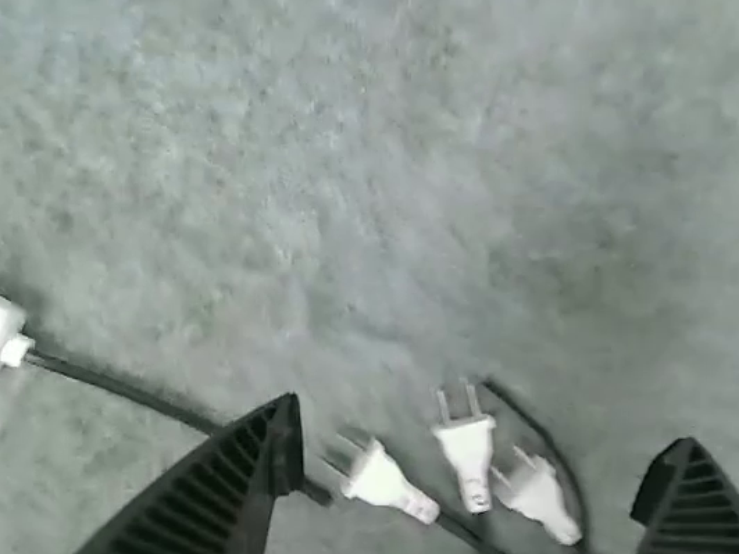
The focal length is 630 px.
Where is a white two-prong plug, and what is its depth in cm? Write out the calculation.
Location: (466, 438)
Edges: (446, 457), (492, 437)
Size in pixels = sqrt((492 - 446)^2 + (457 - 437)^2) = 50 px
True size ≈ 2.0 cm
Distance from the camera = focal length * true size / size in pixels = 630 * 2.0 / 50 = 25.2 cm
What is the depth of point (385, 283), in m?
0.25
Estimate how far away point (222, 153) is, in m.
0.24
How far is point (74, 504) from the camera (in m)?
0.25
